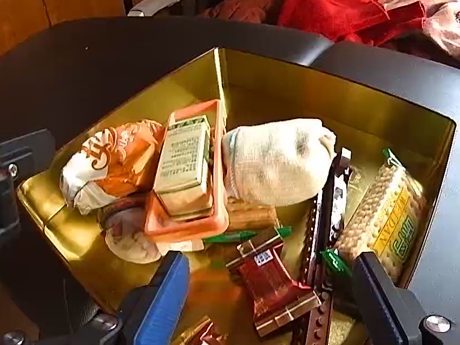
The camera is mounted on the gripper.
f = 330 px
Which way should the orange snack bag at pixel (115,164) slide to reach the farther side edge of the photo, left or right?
Right
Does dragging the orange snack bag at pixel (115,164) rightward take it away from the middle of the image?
No
